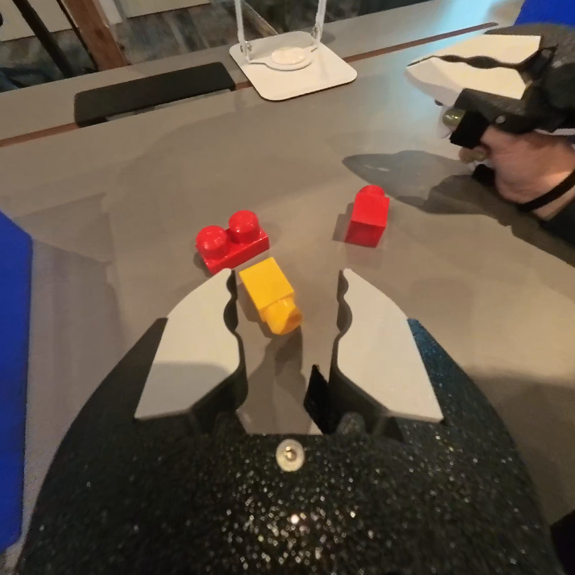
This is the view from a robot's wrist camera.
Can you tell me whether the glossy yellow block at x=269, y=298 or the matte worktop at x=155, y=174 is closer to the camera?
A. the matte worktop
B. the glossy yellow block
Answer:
B. the glossy yellow block
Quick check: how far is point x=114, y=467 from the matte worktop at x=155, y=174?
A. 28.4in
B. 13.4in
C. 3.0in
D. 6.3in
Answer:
B. 13.4in
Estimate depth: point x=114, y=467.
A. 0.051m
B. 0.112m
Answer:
A. 0.051m
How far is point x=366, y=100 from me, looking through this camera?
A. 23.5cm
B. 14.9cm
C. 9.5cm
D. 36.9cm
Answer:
D. 36.9cm
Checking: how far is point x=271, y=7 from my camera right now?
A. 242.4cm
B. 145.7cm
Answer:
A. 242.4cm
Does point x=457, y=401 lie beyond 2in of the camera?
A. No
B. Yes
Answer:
B. Yes
